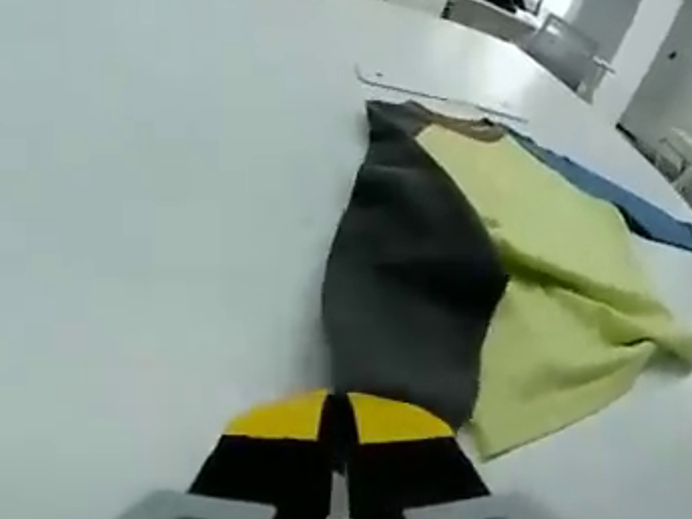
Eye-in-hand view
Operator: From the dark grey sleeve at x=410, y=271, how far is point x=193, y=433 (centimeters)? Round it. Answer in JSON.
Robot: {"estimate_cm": 15}
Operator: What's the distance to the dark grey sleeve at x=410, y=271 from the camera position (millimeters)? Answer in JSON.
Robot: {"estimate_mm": 250}
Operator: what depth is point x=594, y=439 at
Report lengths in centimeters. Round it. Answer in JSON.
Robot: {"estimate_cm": 22}
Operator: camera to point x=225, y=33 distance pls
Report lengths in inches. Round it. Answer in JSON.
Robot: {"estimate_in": 18}
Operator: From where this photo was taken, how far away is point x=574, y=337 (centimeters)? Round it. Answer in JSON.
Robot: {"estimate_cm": 27}
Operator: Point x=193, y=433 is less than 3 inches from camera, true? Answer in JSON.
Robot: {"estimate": false}
